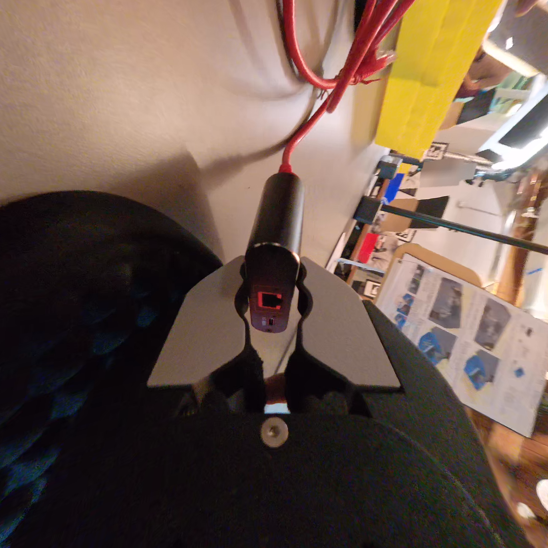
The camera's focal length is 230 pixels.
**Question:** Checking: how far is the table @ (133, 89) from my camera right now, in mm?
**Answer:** 75 mm

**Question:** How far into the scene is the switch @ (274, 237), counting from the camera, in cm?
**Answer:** 9.6 cm

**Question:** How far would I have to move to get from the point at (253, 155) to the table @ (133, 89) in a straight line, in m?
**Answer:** 0.078 m

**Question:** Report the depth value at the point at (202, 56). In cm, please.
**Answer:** 9.0 cm

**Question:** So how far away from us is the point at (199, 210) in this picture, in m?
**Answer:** 0.123 m

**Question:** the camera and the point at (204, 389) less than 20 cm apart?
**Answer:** yes

